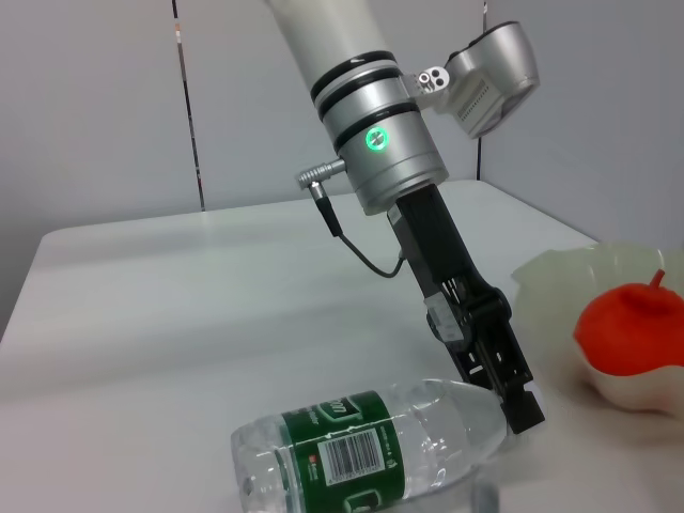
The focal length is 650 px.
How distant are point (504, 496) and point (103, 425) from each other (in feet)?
0.885

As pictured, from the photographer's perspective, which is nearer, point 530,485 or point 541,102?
point 530,485

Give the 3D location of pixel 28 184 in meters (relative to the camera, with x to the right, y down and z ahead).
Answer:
(-0.395, -0.091, 0.804)

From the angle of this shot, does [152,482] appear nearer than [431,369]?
Yes

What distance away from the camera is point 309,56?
37.4 cm

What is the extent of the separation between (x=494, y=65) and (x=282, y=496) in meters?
0.270

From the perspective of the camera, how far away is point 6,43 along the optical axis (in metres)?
0.737

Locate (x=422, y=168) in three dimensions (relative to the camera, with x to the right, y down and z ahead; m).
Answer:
(0.042, -0.052, 0.375)

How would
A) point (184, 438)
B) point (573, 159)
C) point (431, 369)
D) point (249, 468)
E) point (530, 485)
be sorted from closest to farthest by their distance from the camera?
point (249, 468)
point (530, 485)
point (184, 438)
point (431, 369)
point (573, 159)

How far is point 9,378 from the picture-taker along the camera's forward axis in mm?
509

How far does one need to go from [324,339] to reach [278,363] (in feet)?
0.166

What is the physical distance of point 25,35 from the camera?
2.425 feet

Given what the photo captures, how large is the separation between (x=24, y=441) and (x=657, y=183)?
57.7 cm

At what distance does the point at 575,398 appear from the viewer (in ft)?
1.498

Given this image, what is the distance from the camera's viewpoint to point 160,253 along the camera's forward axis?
0.737m

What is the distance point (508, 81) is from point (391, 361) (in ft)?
0.755

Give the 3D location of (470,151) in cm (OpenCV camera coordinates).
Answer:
(17.9, -15.8, 95.6)

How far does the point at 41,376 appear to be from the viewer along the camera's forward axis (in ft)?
1.669

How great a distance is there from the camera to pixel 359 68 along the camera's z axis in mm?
367

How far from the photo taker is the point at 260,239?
2.513ft

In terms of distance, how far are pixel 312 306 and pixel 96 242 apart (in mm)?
329

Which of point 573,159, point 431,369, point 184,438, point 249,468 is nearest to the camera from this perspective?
point 249,468

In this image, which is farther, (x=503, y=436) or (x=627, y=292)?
(x=627, y=292)
